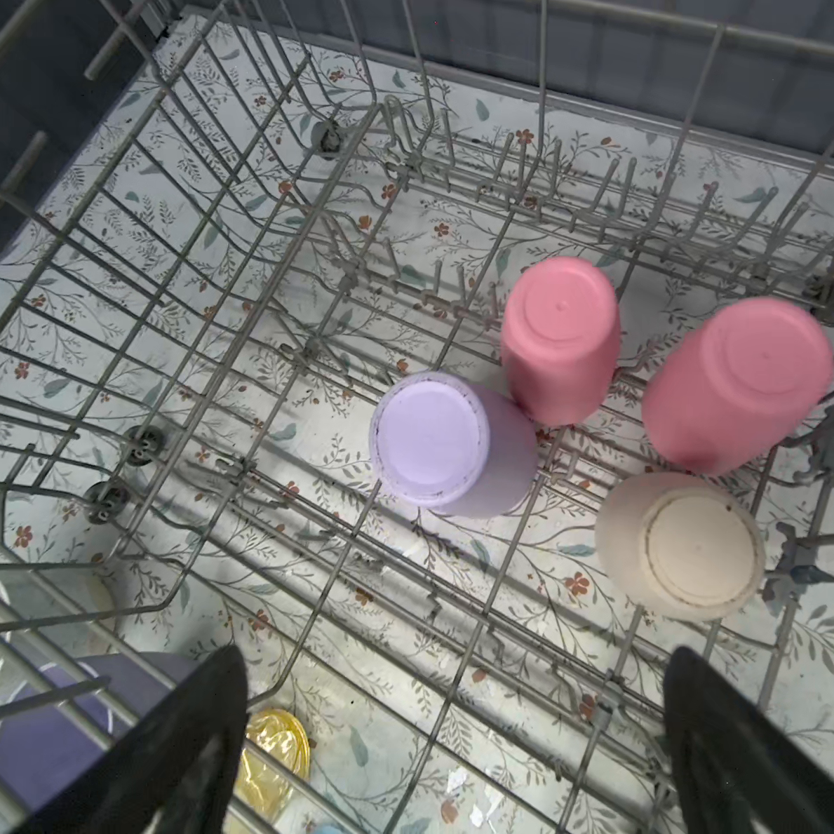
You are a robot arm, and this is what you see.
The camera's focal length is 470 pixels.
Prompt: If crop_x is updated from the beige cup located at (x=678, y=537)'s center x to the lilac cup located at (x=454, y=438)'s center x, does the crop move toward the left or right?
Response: left

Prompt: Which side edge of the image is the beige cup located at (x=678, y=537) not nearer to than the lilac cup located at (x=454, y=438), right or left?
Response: left

